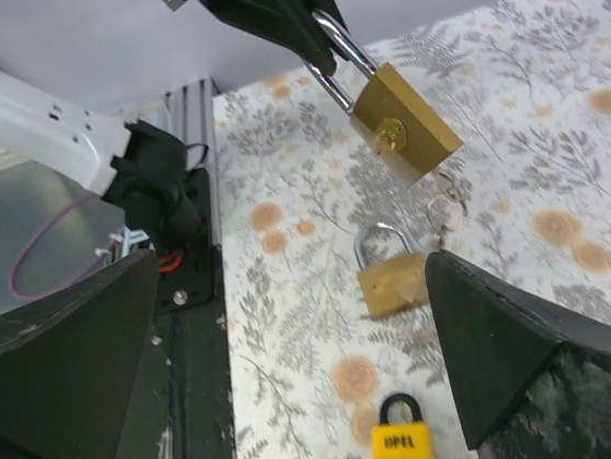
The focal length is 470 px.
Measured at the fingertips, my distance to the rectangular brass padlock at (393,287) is 0.307 m.
